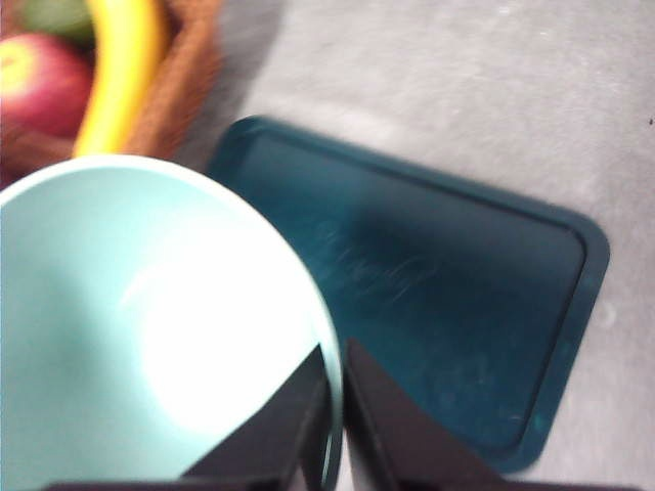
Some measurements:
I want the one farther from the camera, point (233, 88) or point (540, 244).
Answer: point (233, 88)
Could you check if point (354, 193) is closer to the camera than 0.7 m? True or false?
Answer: true
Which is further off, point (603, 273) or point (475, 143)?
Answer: point (475, 143)
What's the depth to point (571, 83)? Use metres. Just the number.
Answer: 0.302
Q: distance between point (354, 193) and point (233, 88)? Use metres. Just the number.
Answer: 0.134
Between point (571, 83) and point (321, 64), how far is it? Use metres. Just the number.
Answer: 0.173
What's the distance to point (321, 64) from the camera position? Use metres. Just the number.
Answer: 0.347
